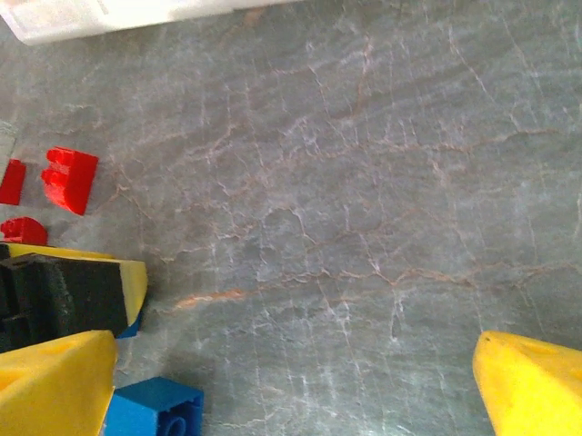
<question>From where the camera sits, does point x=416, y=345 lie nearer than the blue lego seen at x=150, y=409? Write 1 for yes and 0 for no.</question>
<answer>1</answer>
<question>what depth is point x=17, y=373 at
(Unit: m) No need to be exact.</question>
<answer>0.07</answer>
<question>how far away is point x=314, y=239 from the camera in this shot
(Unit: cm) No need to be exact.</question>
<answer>17</answer>
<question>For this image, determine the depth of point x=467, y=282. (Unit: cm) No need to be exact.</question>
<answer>14</answer>
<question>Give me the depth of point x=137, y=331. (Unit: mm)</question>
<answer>227</answer>
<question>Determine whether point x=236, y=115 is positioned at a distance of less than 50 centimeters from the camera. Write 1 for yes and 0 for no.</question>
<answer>1</answer>
